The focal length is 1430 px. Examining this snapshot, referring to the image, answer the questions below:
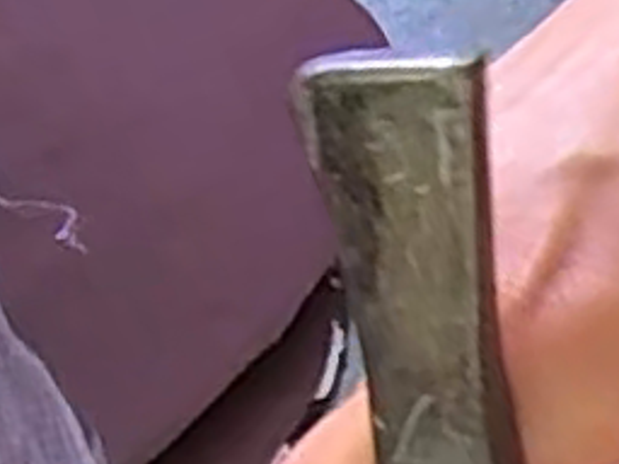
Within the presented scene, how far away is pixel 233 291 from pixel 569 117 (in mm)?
128

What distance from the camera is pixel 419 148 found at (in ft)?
0.505

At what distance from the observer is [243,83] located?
0.354 meters

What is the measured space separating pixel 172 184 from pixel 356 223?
6.84 inches

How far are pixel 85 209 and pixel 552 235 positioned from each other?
169mm

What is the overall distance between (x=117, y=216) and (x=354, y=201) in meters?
0.171

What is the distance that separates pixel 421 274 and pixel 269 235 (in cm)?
15.5

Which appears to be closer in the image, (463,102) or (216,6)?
(463,102)

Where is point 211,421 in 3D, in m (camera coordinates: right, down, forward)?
(-0.020, 0.038, 0.287)

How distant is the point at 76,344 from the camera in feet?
0.990

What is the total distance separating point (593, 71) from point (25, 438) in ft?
0.490

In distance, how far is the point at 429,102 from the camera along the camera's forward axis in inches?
5.94

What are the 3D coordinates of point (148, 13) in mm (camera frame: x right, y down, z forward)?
(-42, -58, 378)

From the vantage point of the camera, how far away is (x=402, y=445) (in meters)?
0.168

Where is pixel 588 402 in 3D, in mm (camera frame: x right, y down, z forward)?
(34, 20, 172)

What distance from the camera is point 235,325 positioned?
298mm

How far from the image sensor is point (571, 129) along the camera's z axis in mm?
187

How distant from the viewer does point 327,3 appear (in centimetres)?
37.3

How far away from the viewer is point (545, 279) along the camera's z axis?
0.574 ft
